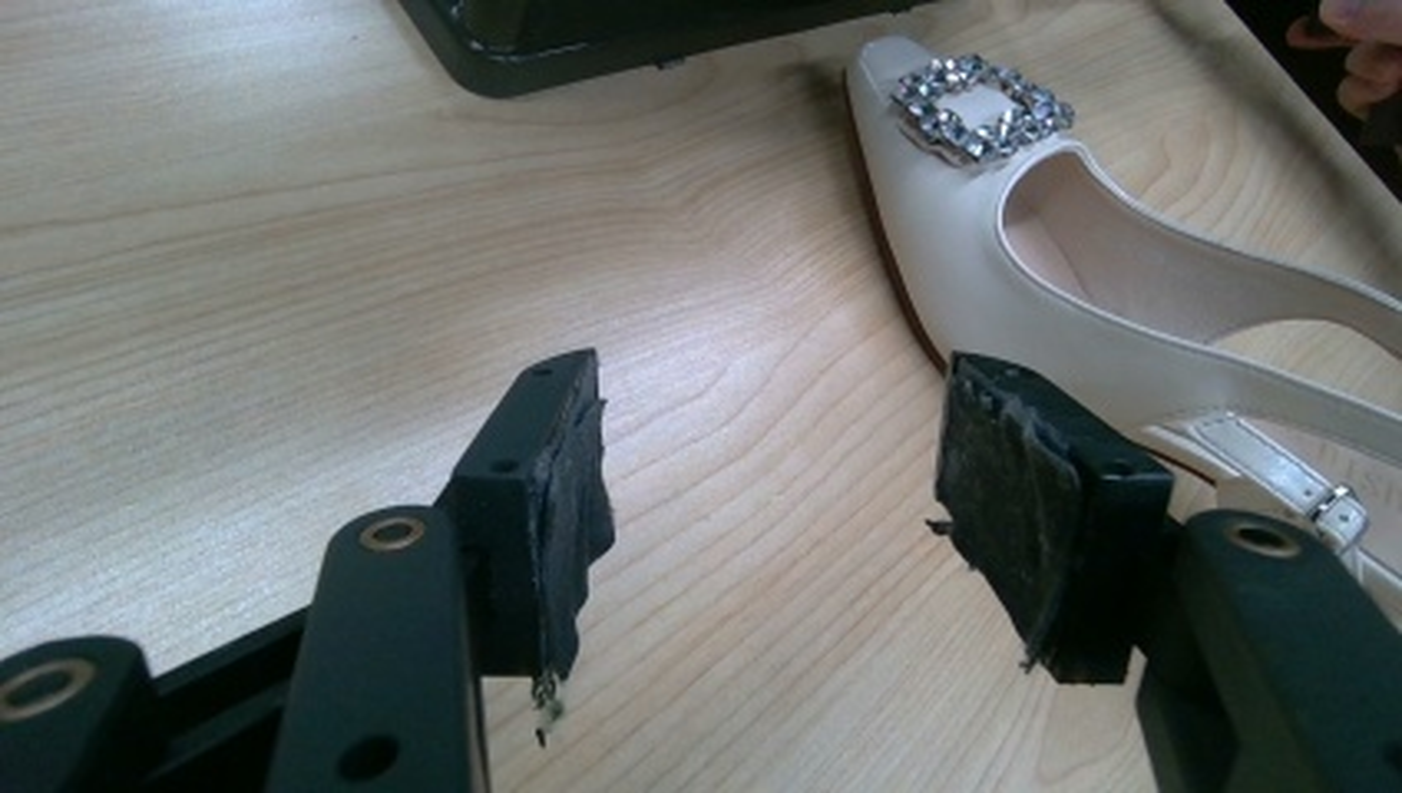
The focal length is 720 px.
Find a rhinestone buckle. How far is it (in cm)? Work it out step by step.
Pixel: (1039, 113)
Edges: (903, 76), (1033, 142)
Apparent size = sqrt((1033 - 903)^2 + (142 - 76)^2) = 146 px
Real size ≈ 4.3 cm
Distance = focal length * real size / apparent size = 720 * 4.3 / 146 = 21.2 cm
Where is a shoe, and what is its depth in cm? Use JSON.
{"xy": [1102, 322], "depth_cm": 18.2}
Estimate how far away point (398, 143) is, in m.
0.179
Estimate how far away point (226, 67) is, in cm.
16.9
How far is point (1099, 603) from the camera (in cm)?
7.5
